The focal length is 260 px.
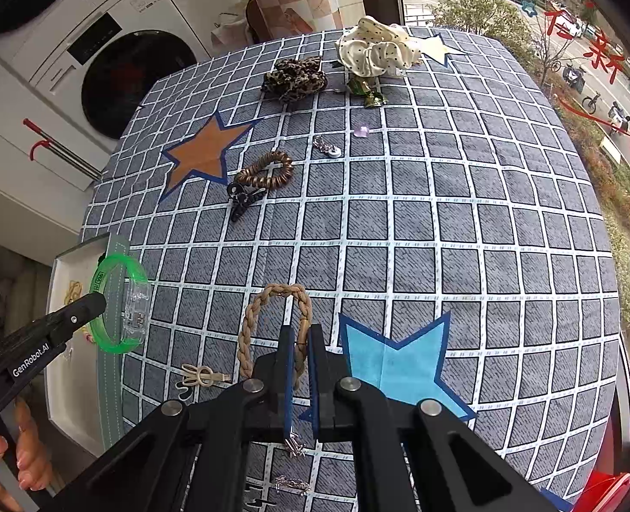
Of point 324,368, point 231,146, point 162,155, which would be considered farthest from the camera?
point 162,155

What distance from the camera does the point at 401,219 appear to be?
0.710 feet

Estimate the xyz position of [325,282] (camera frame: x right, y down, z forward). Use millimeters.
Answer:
(8, 22, 213)

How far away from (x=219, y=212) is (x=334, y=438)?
0.811 feet

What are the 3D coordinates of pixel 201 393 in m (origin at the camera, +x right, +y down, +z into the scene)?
(-0.103, 0.126, 0.202)

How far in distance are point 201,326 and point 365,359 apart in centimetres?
15.0

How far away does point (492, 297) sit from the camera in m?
0.176

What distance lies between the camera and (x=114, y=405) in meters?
0.202

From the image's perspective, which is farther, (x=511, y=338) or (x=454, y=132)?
(x=454, y=132)

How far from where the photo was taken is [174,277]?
0.250 meters

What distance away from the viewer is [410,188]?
0.224 m

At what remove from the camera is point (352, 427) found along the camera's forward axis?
6.2 cm

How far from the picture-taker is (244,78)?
356 millimetres

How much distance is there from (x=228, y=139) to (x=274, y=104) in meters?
0.077

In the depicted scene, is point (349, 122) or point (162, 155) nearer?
point (349, 122)

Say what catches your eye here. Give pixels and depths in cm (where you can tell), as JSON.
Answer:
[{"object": "brown spiral hair tie", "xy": [269, 172]}, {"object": "cream dotted scrunchie", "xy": [374, 50], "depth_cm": 22.2}, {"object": "leopard scrunchie", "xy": [295, 80], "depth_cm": 27.1}, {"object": "braided tan-and-brown bracelet", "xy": [258, 318]}]

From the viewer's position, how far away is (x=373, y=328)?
0.192 metres

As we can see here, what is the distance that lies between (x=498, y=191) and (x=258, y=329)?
25.5 cm
